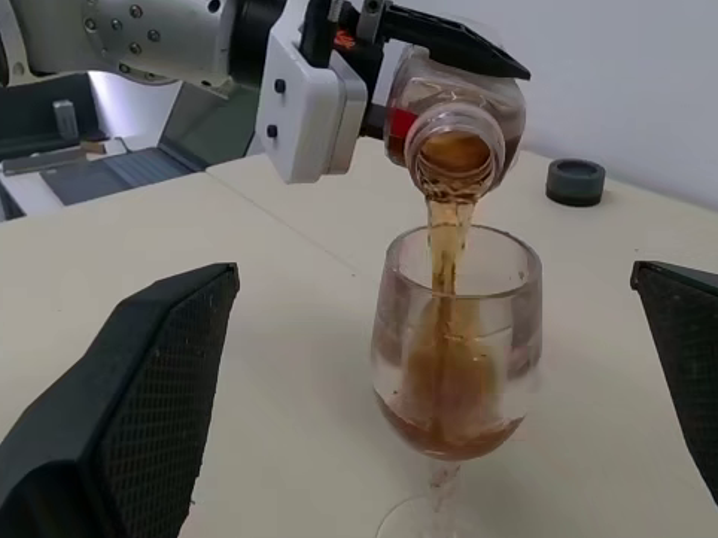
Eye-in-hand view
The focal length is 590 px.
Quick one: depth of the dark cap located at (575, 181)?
It's about 24.8 inches away.
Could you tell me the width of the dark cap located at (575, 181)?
About 2.3 inches.
